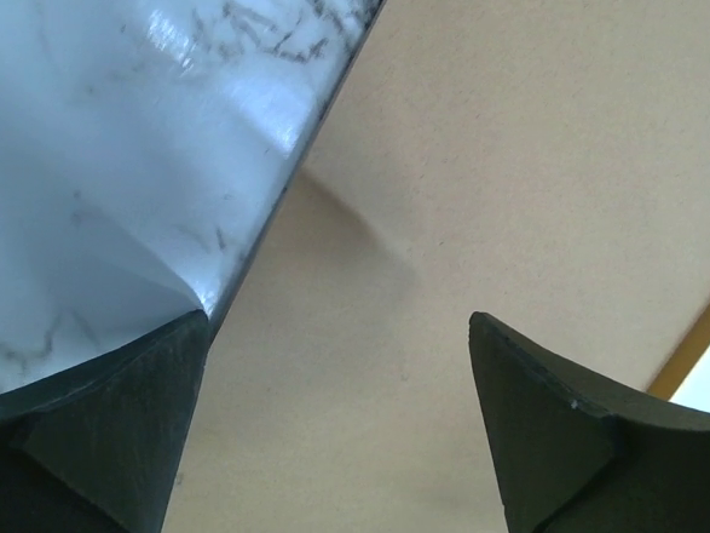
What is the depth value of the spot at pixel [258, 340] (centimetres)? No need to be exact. approximately 16cm
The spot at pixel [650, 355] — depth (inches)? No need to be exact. approximately 12in
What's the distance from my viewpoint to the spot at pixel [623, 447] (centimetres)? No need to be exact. approximately 6cm
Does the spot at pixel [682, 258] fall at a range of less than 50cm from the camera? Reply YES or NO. YES
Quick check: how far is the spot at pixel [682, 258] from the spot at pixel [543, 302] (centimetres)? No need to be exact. approximately 11cm
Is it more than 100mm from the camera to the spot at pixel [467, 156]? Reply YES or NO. YES
